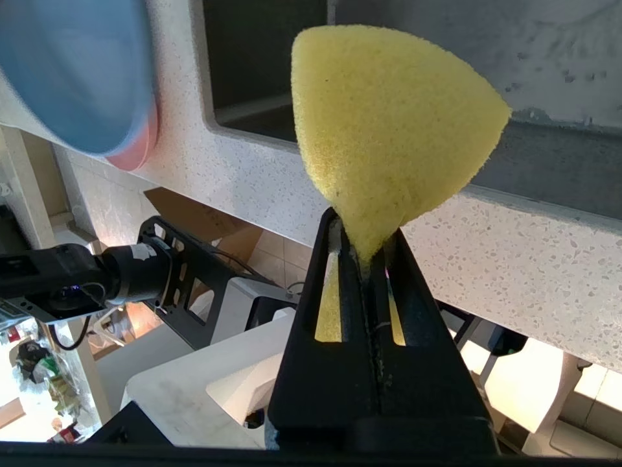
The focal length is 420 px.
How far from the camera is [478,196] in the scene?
0.999 feet

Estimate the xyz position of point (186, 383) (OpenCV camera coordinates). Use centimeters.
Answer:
(-10.6, 12.7, 35.6)

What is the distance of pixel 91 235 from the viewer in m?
3.439

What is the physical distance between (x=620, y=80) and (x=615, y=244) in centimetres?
22.9

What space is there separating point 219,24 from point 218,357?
36.0cm

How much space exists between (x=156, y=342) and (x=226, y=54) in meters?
1.871

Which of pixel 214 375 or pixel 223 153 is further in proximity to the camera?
pixel 223 153

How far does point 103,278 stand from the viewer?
22.72 inches

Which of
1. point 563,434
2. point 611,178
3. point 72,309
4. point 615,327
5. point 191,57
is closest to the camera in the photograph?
point 615,327

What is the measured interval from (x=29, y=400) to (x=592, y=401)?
2.093 m

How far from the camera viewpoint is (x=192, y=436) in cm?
30.6

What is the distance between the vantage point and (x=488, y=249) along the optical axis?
1.023 feet

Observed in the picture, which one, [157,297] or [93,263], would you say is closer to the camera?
[93,263]

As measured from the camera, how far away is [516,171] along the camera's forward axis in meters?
0.337

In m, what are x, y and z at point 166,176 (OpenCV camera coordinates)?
(-0.201, -0.078, 0.580)

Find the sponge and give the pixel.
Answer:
[387, 123]

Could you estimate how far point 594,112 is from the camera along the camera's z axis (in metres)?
0.413

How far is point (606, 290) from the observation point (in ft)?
0.877
